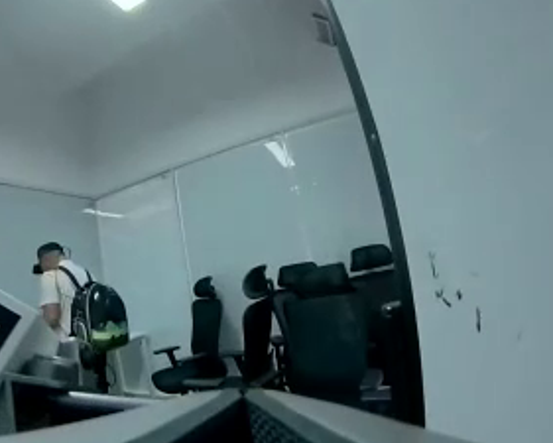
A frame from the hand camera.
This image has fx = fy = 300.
Taking depth into account, what's the distance between the spot at pixel (223, 32) and the spot at pixel (211, 272)?
2.34 m
I want to know how far the spot at pixel (284, 48) is from the camera.
2.57 m
At what distance from the camera does the spot at pixel (144, 28) appear?
2.42 m
Give me the range from the camera to the spot at pixel (223, 32).
2.67 m
Along the viewing direction, how far away is the spot at pixel (211, 272)?
2.64 m
